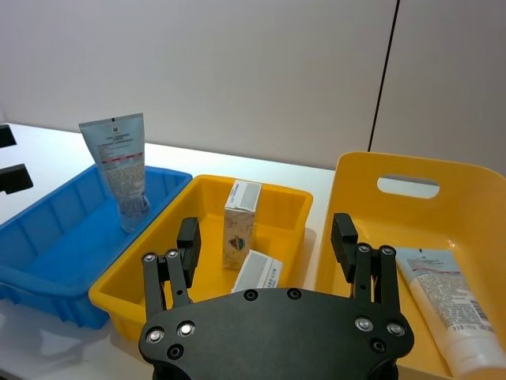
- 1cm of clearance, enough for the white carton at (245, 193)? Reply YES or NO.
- NO
